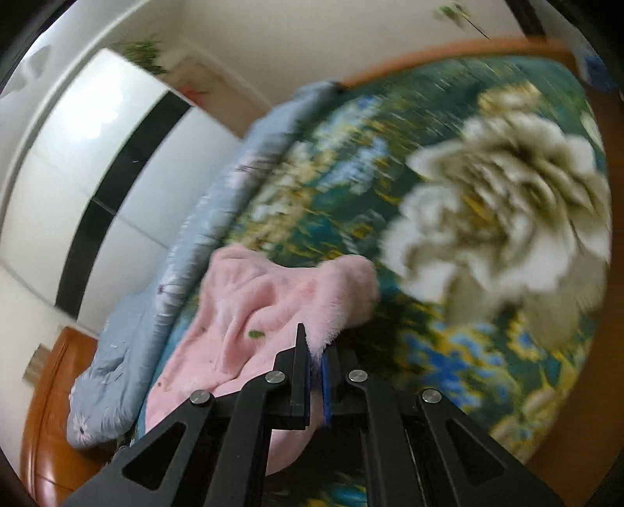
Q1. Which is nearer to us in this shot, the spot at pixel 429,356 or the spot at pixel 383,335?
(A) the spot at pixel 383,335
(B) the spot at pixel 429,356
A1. B

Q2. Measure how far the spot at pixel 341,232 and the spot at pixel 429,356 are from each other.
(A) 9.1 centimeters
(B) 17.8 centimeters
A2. B

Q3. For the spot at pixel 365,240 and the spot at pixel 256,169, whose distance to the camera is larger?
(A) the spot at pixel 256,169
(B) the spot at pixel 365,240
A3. A

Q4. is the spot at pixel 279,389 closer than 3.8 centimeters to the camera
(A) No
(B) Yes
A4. A

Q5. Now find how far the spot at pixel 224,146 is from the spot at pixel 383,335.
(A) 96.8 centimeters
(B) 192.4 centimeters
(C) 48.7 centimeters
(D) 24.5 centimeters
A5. B

